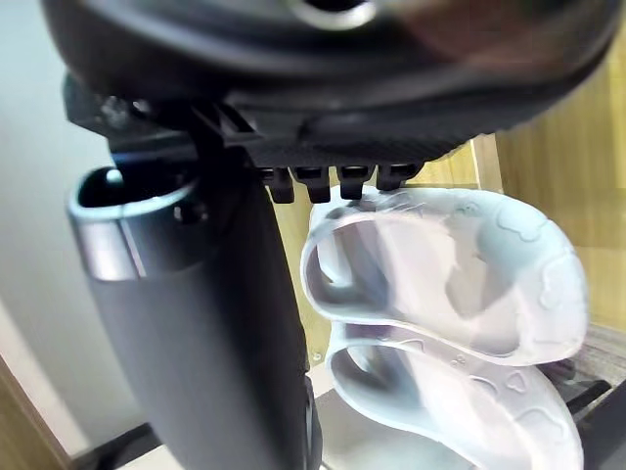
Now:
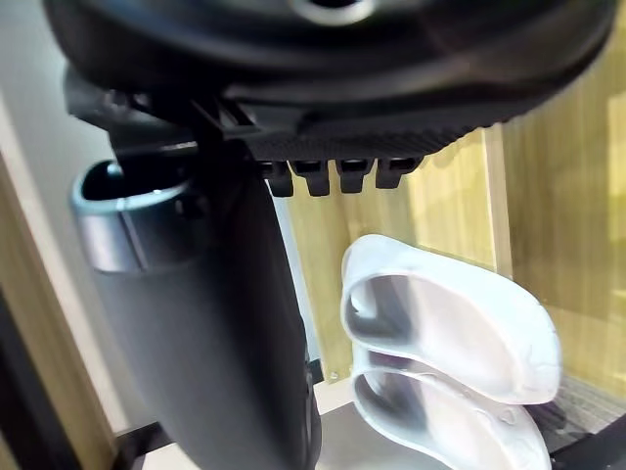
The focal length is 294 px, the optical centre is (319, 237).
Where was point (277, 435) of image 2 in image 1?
on the gripper
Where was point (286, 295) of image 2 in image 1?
on the gripper
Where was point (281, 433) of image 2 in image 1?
on the gripper
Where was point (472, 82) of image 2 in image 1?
on the gripper
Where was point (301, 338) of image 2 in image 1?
on the gripper
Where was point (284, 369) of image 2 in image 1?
on the gripper
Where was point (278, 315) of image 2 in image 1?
on the gripper
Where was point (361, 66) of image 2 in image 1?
on the gripper
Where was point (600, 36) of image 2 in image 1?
on the gripper
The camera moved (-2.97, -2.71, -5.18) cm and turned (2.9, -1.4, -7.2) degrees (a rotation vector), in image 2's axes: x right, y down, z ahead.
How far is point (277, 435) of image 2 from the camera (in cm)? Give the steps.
Same point in image 1: it moves with the camera, so can't triangulate
Depth ≈ 6.6 cm
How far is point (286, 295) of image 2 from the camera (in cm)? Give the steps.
Same point in image 1: it moves with the camera, so can't triangulate
Depth ≈ 6.8 cm
